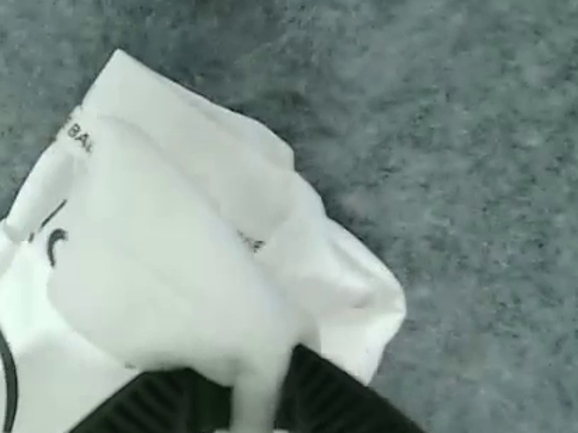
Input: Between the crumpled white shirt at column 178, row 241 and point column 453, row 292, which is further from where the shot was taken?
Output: That would be point column 453, row 292.
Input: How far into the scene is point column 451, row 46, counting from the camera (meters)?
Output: It's 0.174 meters away.
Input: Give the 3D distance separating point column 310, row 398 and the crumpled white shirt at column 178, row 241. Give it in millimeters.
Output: Estimated: 36 millimeters.
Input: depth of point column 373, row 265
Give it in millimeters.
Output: Somewhere near 155 millimeters.
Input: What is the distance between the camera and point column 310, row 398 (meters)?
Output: Depth: 0.109 meters.
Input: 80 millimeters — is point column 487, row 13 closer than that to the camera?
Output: no
